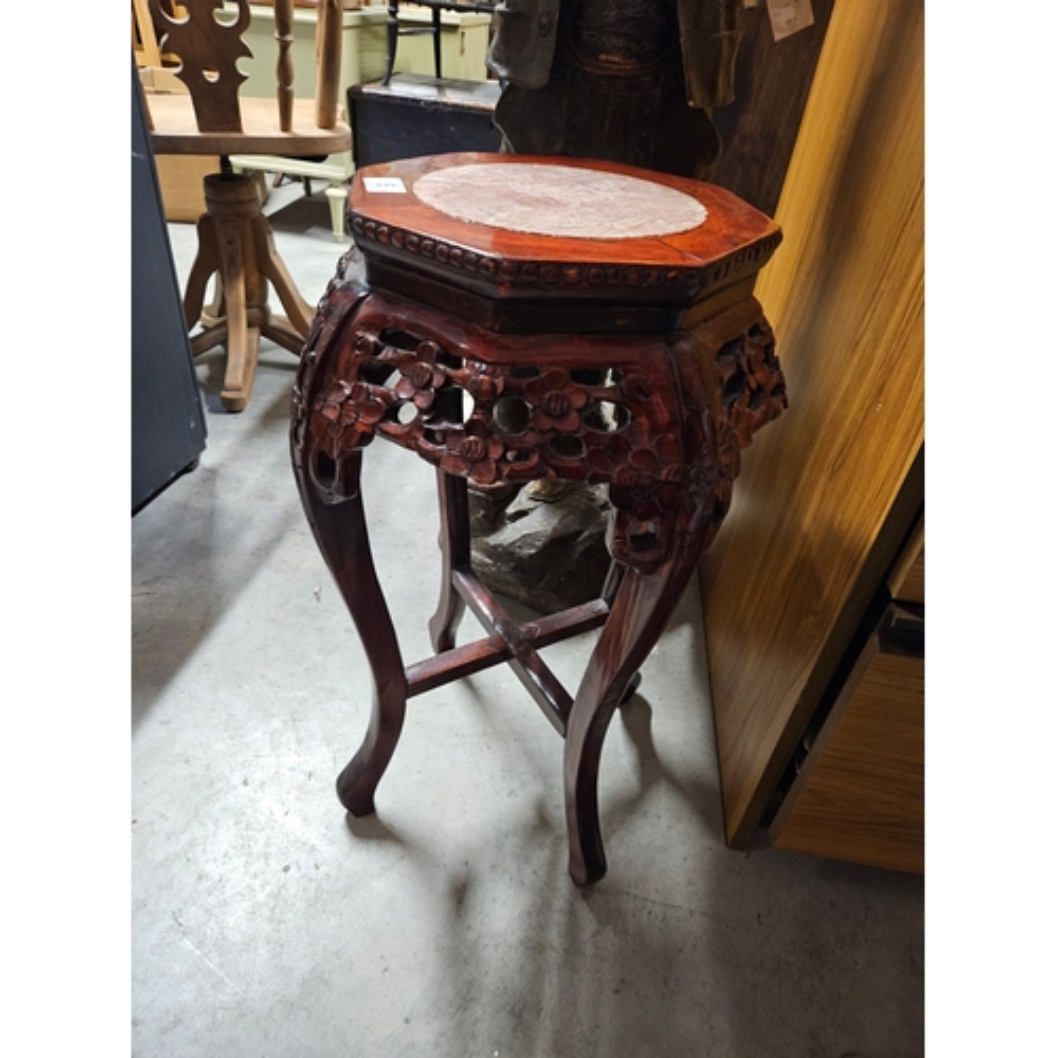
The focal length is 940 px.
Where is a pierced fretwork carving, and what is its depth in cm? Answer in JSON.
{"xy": [536, 409], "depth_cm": 72.7}
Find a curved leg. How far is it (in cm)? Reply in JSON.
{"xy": [367, 621], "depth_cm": 96.7}
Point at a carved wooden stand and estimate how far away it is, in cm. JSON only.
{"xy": [534, 409], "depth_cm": 72.9}
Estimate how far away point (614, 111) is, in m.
1.249
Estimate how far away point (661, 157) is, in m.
1.309
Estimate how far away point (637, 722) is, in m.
1.282
